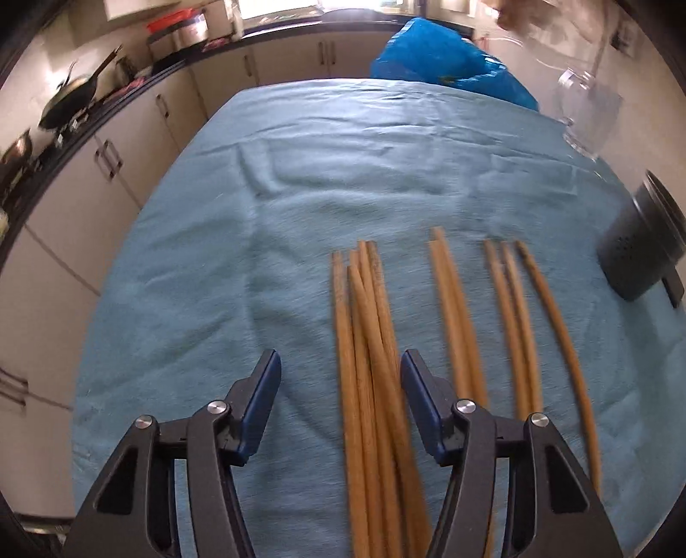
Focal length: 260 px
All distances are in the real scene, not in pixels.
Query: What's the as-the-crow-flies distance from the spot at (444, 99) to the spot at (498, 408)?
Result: 40.2 centimeters
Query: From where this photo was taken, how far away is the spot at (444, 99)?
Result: 29.9 centimeters
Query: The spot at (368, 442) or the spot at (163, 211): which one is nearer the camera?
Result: the spot at (368, 442)
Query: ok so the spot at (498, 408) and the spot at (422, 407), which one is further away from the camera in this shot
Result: the spot at (498, 408)
